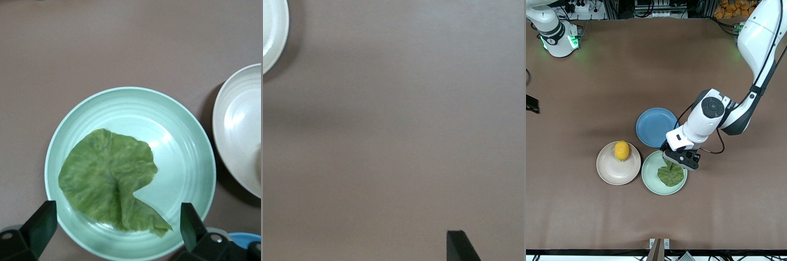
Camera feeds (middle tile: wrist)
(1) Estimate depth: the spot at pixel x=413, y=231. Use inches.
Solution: 22.2 inches
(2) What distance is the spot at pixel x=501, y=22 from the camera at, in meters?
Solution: 0.471 meters
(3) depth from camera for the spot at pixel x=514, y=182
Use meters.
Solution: 0.538 meters
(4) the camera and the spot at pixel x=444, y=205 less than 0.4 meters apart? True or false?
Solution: False
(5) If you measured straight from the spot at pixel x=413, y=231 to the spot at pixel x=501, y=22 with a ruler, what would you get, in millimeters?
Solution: 339 millimeters
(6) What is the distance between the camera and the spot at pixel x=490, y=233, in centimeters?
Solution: 56.3 centimeters
